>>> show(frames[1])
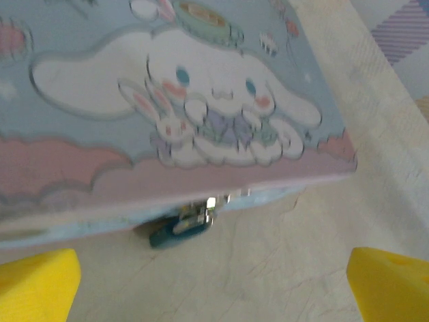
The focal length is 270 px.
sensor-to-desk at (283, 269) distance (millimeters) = 186
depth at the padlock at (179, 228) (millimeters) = 123
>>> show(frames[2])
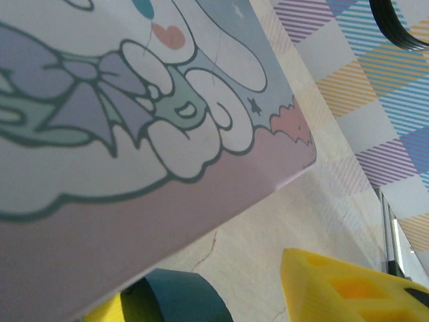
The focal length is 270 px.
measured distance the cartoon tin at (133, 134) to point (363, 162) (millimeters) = 622
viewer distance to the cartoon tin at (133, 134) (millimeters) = 51
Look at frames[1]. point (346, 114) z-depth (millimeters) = 329
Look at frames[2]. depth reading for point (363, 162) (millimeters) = 575
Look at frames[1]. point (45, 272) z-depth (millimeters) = 75
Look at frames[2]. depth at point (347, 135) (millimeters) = 571
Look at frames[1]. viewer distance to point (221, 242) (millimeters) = 168
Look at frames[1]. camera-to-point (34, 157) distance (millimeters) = 63
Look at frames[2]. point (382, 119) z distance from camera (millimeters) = 531
